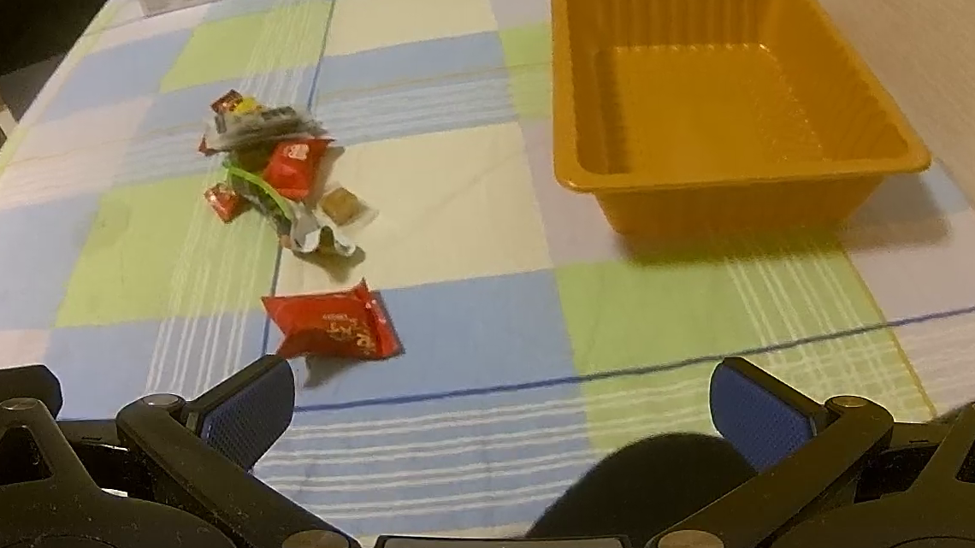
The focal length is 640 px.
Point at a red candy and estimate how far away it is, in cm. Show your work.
Location: (330, 325)
Edges: (327, 293), (337, 357)
Span in the image = √((337 - 327)² + (357 - 293)²) = 65 px
Real span ≈ 3.5 cm
Depth = focal length · real span / span in the image = 640 · 3.5 / 65 = 34.5 cm
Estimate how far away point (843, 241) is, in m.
0.357
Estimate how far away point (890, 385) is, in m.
0.283
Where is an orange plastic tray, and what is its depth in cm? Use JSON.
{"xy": [715, 105], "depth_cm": 46.7}
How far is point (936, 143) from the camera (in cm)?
39.7
